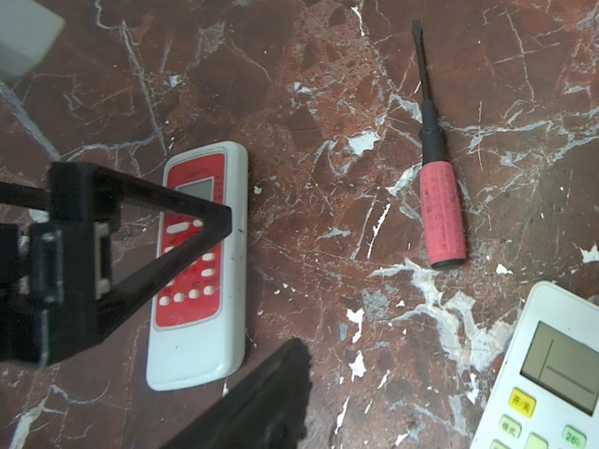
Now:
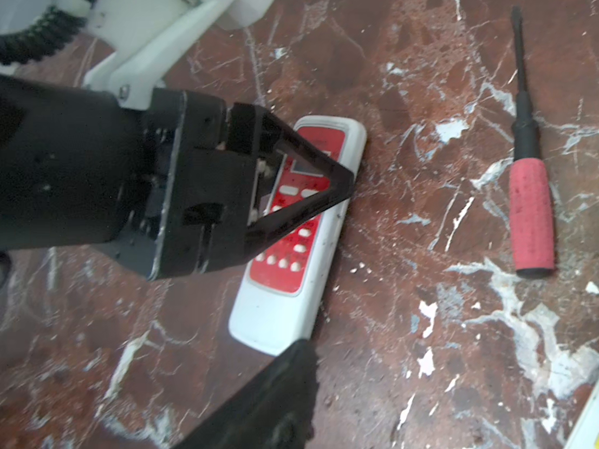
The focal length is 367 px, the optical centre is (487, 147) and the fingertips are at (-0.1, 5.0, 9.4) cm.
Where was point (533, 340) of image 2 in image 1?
[454, 325]
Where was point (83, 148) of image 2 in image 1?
out of view
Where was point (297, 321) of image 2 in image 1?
[224, 350]
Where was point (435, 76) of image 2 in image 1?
[344, 91]
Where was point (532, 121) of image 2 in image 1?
[438, 127]
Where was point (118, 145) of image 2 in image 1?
out of view
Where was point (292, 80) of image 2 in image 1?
[192, 108]
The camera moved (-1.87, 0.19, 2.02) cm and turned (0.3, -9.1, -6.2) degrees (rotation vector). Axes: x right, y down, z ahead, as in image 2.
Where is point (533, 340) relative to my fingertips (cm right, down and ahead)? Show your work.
Same point in image 1: (454, 325)
Lens distortion: small
Corrected for the turn = (454, 325) rotated by (-0.3, 9.1, 6.2) degrees = (493, 325)
Shift in x = 493 − 533 = -40 px
Pixels from centre = 493 − 487 = 6 px
Depth = (focal length × move right − pixels from centre × move ahead) / shift = (367 × (-1.87) − 6 × 2.02) / (-40) = (-686.29 − 12.12) / (-40) = -698.41 / (-40) = 17.5 cm
Right of the camera ≈ 2.2 cm
Down from the camera ≈ 8.6 cm
Offset = (right, down, depth) − fingertips = (2.2, 8.6, 17.5) − (-0.1, 5.0, 9.4) = (2.3, 3.6, 8.1) cm
Between the fingers? no
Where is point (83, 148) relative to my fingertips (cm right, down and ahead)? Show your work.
Same point in image 1: out of view, so can't triangulate
Depth ≈ 12.8 cm
Right of the camera = (x − centre x) × depth / focal length = (83 − 487) × 12.8 / 367 = -14.1 cm
Down from the camera = (y − centre y) × depth / focal length = (148 − 147) × 12.8 / 367 = 0.0 cm
Offset = (right, down, depth) − fingertips = (-14.1, 0.0, 12.8) − (-0.1, 5.0, 9.4) = (-14.0, -5.0, 3.4) cm
Between the fingers? no
